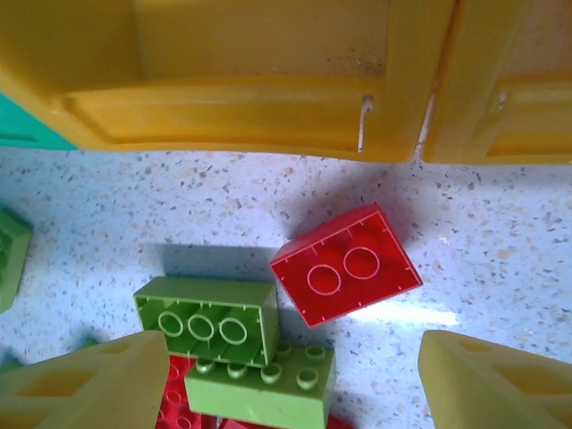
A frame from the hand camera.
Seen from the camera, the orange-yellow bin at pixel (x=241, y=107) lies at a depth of 10.2 cm.
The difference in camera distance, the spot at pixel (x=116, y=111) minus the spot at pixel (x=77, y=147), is -2.4 cm.
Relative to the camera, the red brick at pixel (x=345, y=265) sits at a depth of 12.9 cm.
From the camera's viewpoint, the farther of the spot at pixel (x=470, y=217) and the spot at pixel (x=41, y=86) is the spot at pixel (x=470, y=217).
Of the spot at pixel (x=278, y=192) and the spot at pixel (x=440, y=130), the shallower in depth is the spot at pixel (x=440, y=130).
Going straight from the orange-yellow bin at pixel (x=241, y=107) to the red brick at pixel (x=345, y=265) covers 6.7 cm.
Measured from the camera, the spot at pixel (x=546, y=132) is 8.7 cm away.
